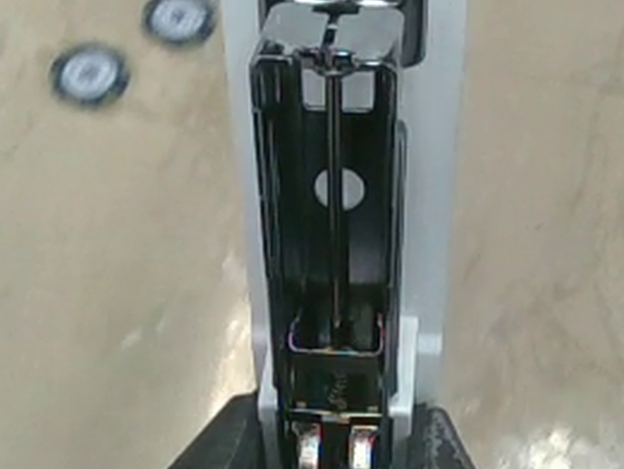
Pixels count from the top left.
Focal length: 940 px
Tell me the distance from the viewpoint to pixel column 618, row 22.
About 53.6 cm.
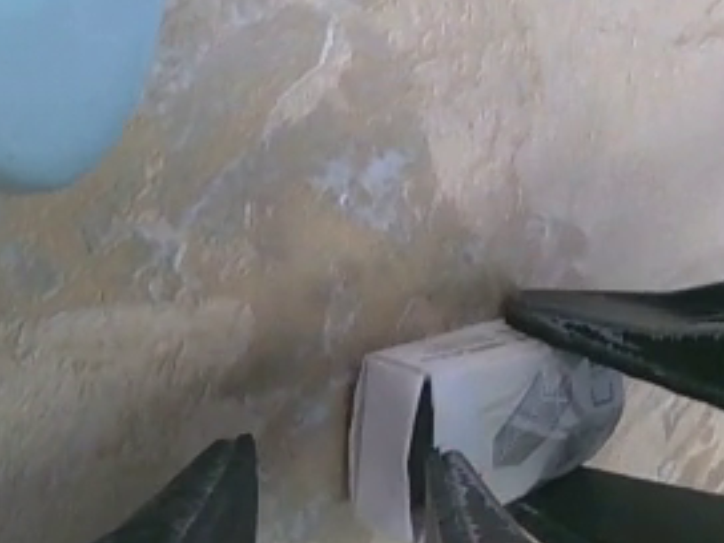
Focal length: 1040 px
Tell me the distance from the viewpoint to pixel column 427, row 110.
About 17.4 cm.
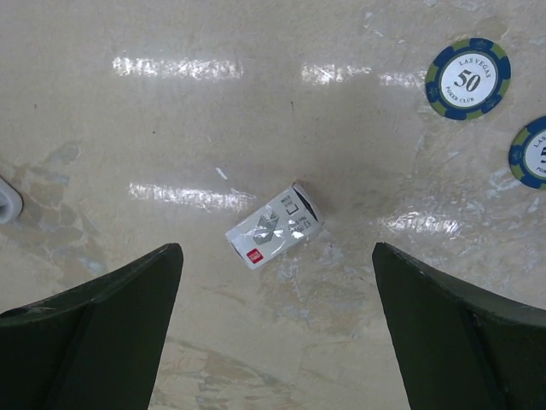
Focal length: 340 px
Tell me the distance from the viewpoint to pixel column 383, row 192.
About 20.1 cm.
